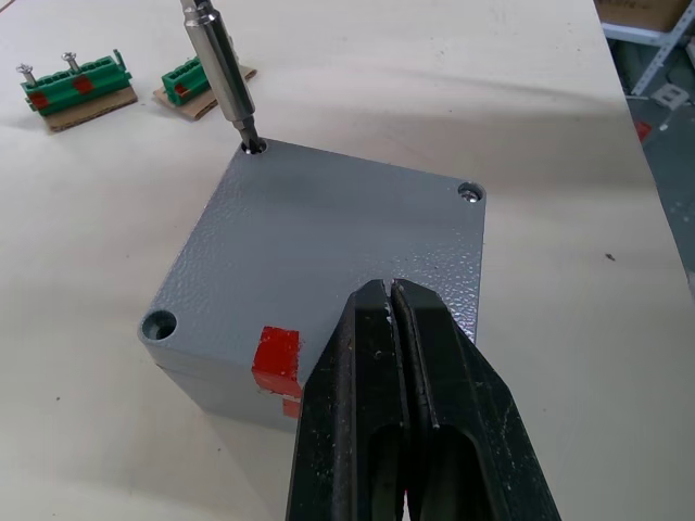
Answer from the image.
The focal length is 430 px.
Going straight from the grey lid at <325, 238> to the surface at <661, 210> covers 194mm.
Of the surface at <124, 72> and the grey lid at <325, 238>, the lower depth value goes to the grey lid at <325, 238>.
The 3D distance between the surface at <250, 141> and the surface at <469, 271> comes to 71mm.
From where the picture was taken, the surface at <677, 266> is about 195mm away.
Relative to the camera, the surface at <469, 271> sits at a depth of 111mm.
